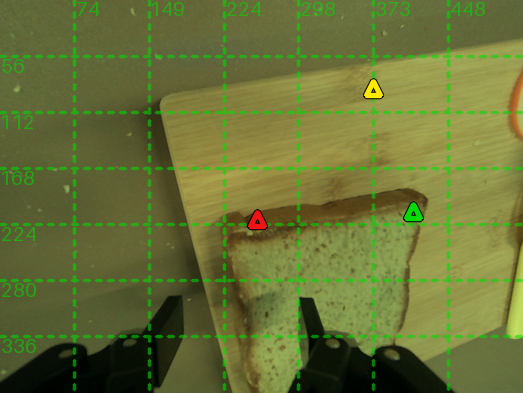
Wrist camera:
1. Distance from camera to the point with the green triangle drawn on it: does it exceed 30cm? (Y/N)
N
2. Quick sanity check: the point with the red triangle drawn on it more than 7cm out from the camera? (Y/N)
Y
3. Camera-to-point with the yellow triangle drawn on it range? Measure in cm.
roughly 16.3cm
